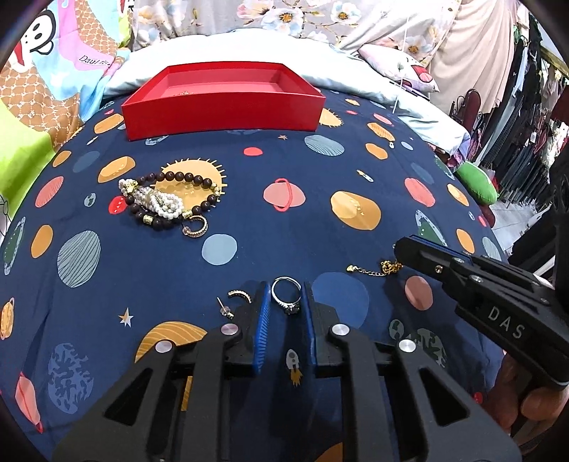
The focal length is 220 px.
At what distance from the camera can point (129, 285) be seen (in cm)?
11.1

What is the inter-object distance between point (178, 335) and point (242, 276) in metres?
0.054

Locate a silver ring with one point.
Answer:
(286,294)

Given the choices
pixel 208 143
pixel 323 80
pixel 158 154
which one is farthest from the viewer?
pixel 323 80

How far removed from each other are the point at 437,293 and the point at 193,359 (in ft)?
0.599

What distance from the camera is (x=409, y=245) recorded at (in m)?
0.129

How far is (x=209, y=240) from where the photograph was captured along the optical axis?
0.472ft

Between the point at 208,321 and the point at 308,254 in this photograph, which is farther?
the point at 308,254

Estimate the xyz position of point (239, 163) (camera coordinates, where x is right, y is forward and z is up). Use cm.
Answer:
(-4.3, 19.8, 6.5)

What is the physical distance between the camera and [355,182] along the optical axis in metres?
0.210

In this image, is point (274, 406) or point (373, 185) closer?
point (274, 406)

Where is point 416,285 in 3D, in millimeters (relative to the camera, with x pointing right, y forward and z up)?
(105, 148, -44)

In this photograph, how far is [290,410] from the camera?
0.286ft

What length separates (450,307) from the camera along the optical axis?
140 mm

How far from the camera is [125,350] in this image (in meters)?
0.087

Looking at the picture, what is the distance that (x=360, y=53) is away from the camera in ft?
2.901

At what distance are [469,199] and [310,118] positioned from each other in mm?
287

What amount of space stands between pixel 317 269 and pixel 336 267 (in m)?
0.014
